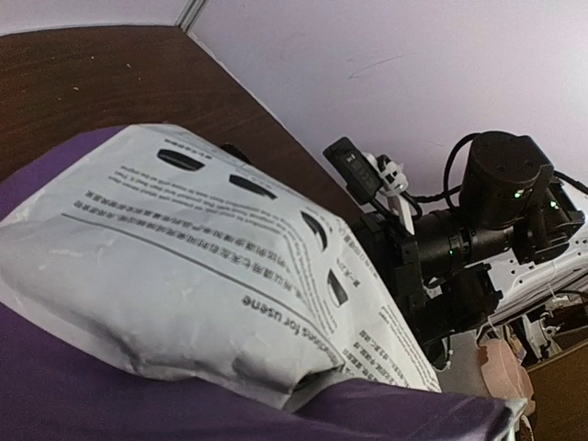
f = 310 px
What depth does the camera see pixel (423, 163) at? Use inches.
22.0 inches
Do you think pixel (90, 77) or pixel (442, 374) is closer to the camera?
pixel (90, 77)
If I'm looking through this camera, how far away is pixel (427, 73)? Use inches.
19.0 inches
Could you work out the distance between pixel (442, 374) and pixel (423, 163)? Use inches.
15.4 inches
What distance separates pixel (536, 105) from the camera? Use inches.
16.7 inches
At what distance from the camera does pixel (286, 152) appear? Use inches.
20.4 inches
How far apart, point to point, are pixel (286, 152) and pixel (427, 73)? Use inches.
11.7 inches
